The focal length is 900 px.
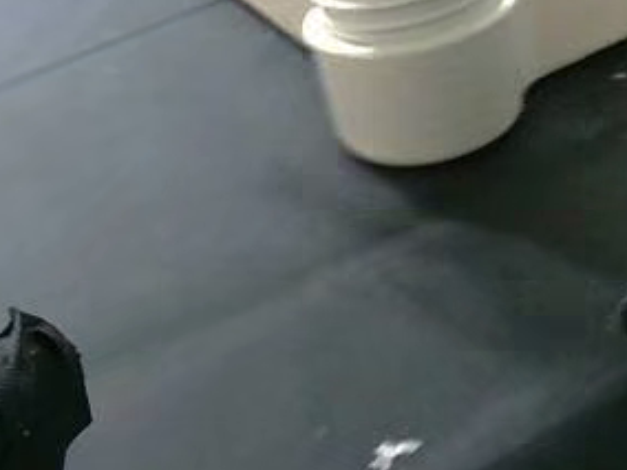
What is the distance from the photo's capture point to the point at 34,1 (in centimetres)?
43.0

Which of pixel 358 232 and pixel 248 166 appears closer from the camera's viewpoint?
pixel 358 232

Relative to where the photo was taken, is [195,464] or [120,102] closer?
[195,464]

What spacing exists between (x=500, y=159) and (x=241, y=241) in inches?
2.67

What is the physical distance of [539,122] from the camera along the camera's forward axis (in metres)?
0.237

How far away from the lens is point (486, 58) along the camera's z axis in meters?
0.221

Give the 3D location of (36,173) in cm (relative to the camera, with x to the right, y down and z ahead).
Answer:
(-8.8, -2.0, 28.7)

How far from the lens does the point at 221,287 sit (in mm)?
211

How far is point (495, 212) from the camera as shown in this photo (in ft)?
0.683

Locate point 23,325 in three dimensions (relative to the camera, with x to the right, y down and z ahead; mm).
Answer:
(-30, 9, 93)

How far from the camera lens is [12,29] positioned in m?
0.403

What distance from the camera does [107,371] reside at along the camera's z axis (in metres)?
0.199

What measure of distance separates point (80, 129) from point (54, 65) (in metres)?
0.065

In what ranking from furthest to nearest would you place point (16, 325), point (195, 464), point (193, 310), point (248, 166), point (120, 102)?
1. point (120, 102)
2. point (248, 166)
3. point (193, 310)
4. point (195, 464)
5. point (16, 325)

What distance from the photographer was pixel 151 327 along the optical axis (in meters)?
0.207

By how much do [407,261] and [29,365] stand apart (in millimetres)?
122

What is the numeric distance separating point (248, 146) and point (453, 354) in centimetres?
11.3

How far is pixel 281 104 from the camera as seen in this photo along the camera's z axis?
282 mm

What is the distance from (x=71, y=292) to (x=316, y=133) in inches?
3.27

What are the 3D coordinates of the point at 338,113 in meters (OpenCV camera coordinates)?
(0.007, -0.033, 0.242)

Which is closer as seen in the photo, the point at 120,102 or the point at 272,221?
the point at 272,221

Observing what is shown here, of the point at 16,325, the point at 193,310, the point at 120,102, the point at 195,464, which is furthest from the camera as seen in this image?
the point at 120,102
